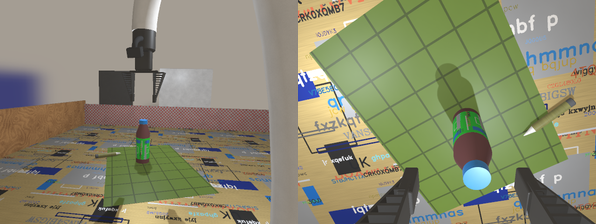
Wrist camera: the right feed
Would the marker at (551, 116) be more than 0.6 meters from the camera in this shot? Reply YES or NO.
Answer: NO
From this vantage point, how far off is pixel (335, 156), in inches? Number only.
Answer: 15.6
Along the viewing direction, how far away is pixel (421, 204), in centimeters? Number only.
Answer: 43.6
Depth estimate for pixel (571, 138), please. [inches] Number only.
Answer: 14.7
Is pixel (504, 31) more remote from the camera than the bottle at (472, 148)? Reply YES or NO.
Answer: YES
